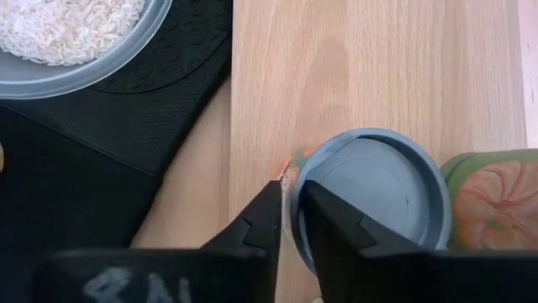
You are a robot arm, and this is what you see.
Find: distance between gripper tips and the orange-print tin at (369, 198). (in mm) 30 mm
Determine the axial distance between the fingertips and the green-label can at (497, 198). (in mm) 18 mm
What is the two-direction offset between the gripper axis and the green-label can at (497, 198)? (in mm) Right 99 mm, then down 11 mm
